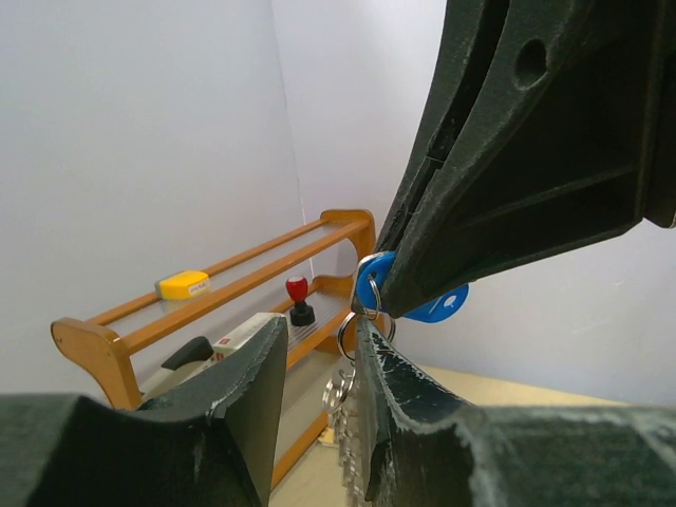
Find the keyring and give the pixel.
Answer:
(343,352)

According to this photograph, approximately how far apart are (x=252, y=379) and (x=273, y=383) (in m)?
0.024

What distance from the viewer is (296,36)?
2.528ft

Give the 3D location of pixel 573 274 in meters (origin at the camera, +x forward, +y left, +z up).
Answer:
(0.642, -0.362, -0.027)

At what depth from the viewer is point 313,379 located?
78.3cm

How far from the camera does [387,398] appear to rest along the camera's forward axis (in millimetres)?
79

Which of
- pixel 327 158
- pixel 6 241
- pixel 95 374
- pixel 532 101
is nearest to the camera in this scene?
pixel 532 101

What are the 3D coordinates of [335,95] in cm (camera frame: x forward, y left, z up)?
(76.6, 1.5, 30.2)

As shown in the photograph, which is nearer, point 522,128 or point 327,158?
point 522,128

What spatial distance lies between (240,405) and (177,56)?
0.668 metres

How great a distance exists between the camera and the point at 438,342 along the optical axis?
0.805 metres

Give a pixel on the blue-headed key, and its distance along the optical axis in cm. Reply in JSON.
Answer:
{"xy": [372, 283], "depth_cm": 12.7}

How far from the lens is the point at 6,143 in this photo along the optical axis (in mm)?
439

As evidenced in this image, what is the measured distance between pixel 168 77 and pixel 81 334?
16.08 inches

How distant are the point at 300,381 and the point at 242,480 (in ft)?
2.403

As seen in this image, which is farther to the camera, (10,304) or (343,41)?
(343,41)

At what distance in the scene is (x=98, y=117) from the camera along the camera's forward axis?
518 mm

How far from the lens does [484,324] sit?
744 millimetres

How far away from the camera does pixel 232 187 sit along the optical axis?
0.717 meters
